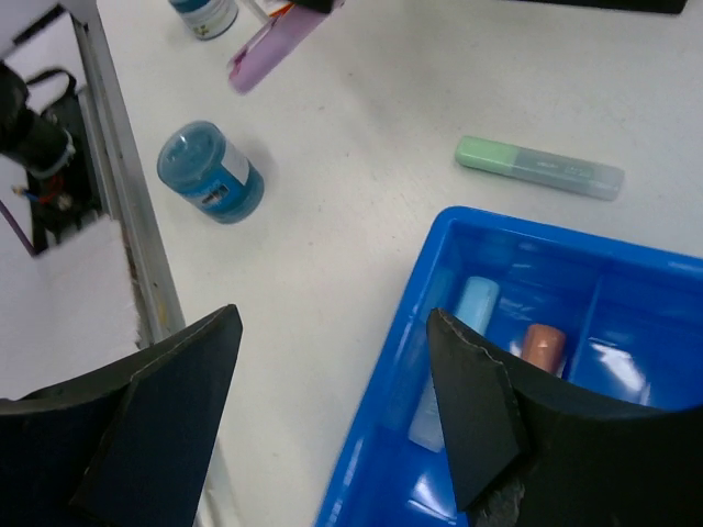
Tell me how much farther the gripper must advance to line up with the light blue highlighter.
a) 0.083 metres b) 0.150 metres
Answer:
a
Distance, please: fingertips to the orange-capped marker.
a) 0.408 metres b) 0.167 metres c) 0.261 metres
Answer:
b
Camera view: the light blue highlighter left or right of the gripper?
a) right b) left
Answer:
a
